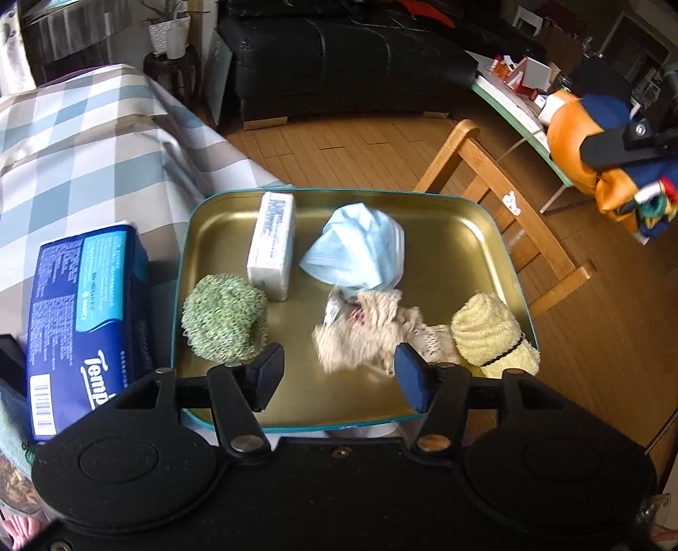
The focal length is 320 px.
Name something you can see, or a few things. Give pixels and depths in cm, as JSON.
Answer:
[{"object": "tray", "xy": [479, 221], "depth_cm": 31.9}, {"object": "tissue box", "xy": [85, 313], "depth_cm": 15.5}, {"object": "tissue packet", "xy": [271, 246], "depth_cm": 22.5}, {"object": "rolled towel", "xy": [491, 331], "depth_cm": 21.7}, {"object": "knitted ball", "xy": [224, 321], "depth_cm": 19.1}, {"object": "face mask", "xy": [360, 250], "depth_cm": 25.0}]

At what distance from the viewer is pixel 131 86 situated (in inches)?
15.08

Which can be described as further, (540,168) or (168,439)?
(540,168)

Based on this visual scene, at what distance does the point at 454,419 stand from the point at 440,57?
1278 mm

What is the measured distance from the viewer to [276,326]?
9.67 inches

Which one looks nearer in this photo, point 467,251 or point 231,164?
point 467,251

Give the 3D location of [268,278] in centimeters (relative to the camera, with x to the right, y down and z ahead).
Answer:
(-5.2, 0.1, 22.5)

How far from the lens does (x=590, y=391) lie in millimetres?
739

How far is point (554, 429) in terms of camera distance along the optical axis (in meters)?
0.055

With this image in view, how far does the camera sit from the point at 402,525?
0.128 ft

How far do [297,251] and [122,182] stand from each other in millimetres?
223

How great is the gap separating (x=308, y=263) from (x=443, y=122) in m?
1.323

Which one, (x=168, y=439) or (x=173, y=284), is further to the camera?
(x=173, y=284)

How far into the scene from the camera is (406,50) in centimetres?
87.6

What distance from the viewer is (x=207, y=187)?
405mm

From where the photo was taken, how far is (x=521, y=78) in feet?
3.075

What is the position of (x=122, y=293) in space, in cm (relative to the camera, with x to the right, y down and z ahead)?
(-14.4, 1.0, 17.2)

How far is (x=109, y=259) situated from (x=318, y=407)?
18.6 centimetres
